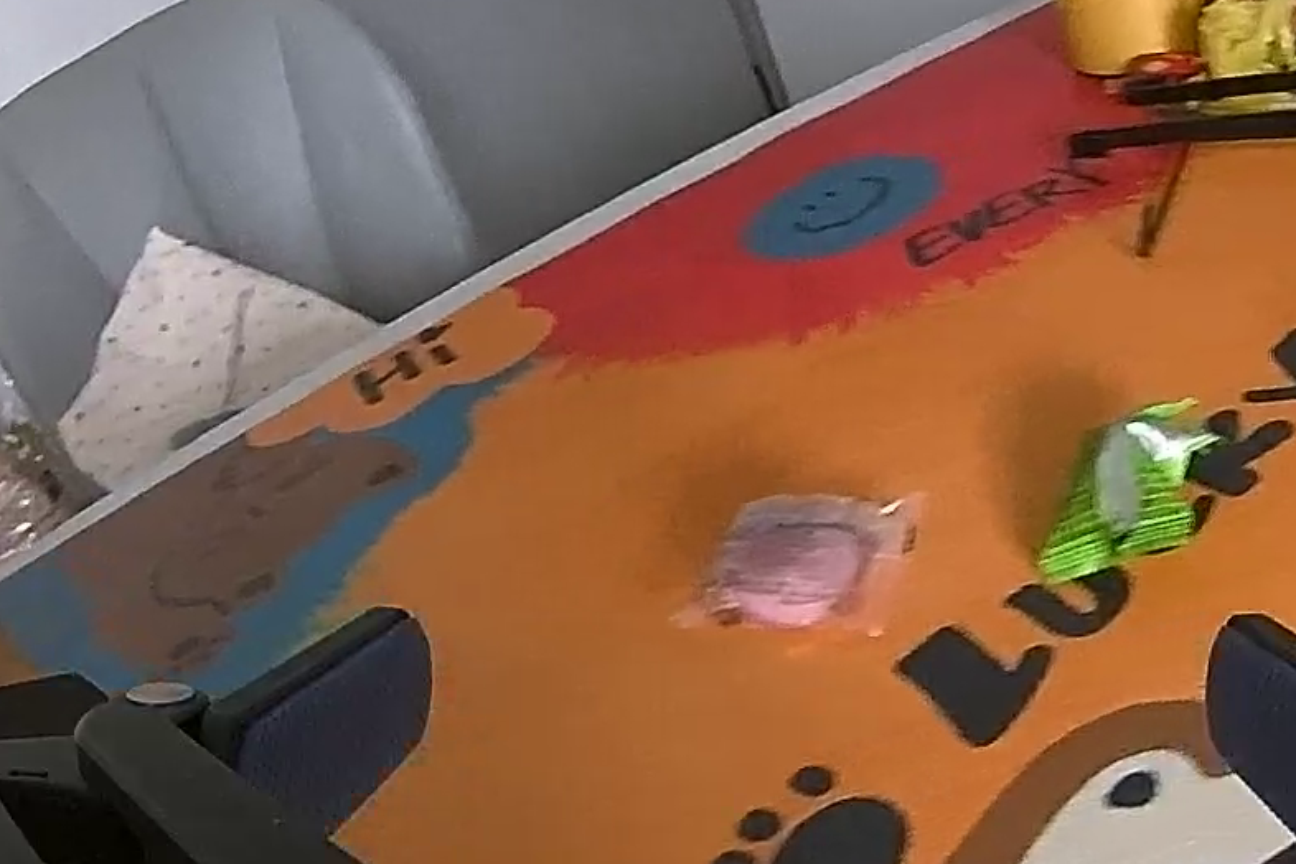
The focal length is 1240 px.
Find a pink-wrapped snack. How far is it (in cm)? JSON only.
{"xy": [795, 558], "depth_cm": 33.3}
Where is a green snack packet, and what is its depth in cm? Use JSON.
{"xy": [1125, 505], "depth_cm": 30.9}
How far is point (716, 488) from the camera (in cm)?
41.2
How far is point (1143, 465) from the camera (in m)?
0.31
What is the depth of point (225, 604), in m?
0.44
